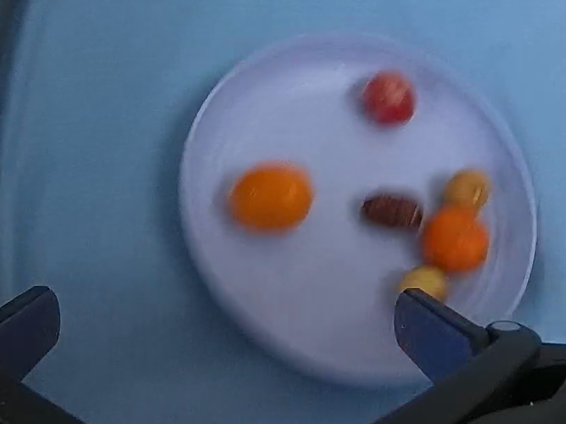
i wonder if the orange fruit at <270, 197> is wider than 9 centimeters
No.

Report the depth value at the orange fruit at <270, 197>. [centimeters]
~24 centimeters.

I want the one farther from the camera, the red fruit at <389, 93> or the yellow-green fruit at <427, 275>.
The red fruit.

